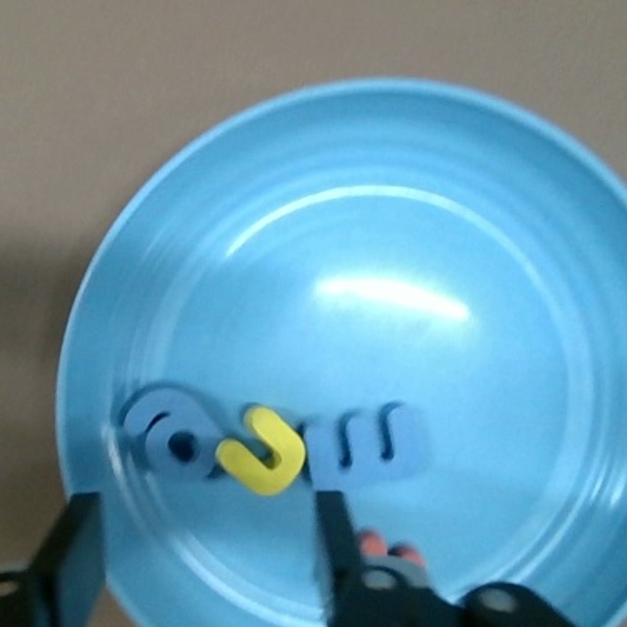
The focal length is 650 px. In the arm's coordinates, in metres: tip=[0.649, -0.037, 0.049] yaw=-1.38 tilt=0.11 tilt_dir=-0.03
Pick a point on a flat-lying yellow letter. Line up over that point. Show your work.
Flat-lying yellow letter: at (287, 461)
Spot straight below the gripper: (212, 470)
Offset right in the picture ≈ 0.024 m
Offset up in the picture ≈ 0.003 m
Picture right, in the arm's axes = (cos(yaw), sin(yaw)) = (cos(-1.38), sin(-1.38)) = (0.190, -0.982)
Picture up, in the arm's axes = (-sin(yaw), cos(yaw)) = (0.982, 0.190)
Move = offset right · picture right + offset up · picture up = 0.024 · (0.190, -0.982) + 0.003 · (0.982, 0.190) = (0.008, -0.023) m
Goal = tip + move = (0.649, -0.037) + (0.008, -0.023) = (0.657, -0.060) m
Distance to move = √(0.008² + (-0.023)²) = 0.024 m
Lined up before the move (within 0.02 m)? 0.024 ≥ 0.02, so no
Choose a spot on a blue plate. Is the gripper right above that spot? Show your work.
Blue plate: at (512, 215)
Spot straight below the gripper: (212, 470)
Offset right in the picture ≈ 0.099 m
Offset up in the picture ≈ 0.081 m
Picture right, in the arm's axes = (cos(yaw), sin(yaw)) = (cos(-1.38), sin(-1.38)) = (0.190, -0.982)
Picture up, in the arm's axes = (-sin(yaw), cos(yaw)) = (0.982, 0.190)
Move = offset right · picture right + offset up · picture up = 0.099 · (0.190, -0.982) + 0.081 · (0.982, 0.190) = (0.098, -0.082) m
Goal = tip + move = (0.649, -0.037) + (0.098, -0.082) = (0.747, -0.119) m
Distance to move = √(0.098² + (-0.082)²) = 0.128 m
Lined up (within 0.02 m)? 0.128 ≥ 0.02, so no
